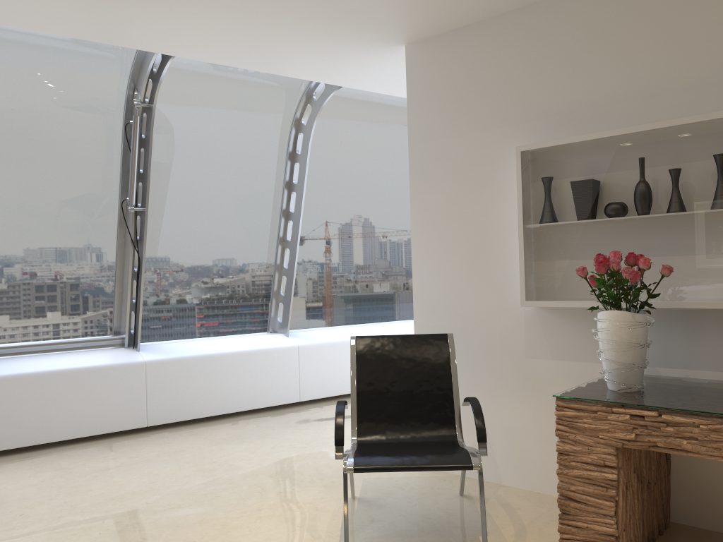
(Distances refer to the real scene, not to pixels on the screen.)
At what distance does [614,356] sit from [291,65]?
3128mm

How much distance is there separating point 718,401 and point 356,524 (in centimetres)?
186

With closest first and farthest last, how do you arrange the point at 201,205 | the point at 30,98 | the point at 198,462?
the point at 198,462 < the point at 30,98 < the point at 201,205

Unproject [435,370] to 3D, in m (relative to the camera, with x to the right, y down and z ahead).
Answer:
(0.44, 0.58, 3.66)

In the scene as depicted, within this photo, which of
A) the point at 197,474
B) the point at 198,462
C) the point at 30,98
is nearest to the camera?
the point at 197,474

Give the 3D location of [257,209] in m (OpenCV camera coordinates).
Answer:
(-1.05, -0.62, 6.32)

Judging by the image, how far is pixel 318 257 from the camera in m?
6.89

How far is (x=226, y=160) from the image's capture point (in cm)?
600

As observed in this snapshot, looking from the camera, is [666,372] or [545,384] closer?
[666,372]

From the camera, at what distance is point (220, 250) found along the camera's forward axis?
6.20 m

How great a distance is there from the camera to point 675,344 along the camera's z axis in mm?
3212

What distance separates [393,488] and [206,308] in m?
3.13

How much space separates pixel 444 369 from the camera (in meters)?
3.66

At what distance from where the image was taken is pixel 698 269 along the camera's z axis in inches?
117

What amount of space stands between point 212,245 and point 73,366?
1.69m

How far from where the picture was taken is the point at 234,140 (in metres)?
5.98

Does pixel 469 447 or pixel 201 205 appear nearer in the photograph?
pixel 469 447

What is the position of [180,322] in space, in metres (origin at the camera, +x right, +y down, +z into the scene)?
(-1.78, 0.50, 6.16)

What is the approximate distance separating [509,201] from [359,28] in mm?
1465

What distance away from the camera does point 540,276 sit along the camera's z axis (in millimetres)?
3513

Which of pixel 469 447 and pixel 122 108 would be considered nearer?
pixel 469 447

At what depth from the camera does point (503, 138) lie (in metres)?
3.84

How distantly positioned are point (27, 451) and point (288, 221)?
3.10 metres
